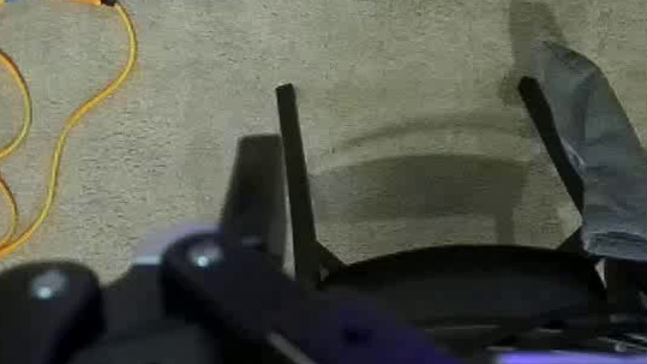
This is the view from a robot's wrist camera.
What distance is the spot at pixel x=492, y=3 from the camera at?
=> 135.5 cm.
Do you think the spot at pixel x=639, y=41 or the spot at pixel x=556, y=294 is closer to the camera?
=> The spot at pixel x=556, y=294.
what is distance of the spot at pixel x=245, y=314 to the camera
=> 10.3 cm.
Is the spot at pixel x=630, y=231 less than 100 cm from the camera? Write 1 for yes and 0 for no.
=> 1
Compared to the spot at pixel x=508, y=252, how much farther from the lens is the spot at pixel x=125, y=12?
=> 23.2 cm.
What is the distance between the spot at pixel x=556, y=294 and the spot at pixel x=508, y=252, measured point to point?
=> 7.4 cm.
Checking: how far is the spot at pixel x=630, y=231 from the spot at pixel x=639, y=41?
=> 68.4 cm.
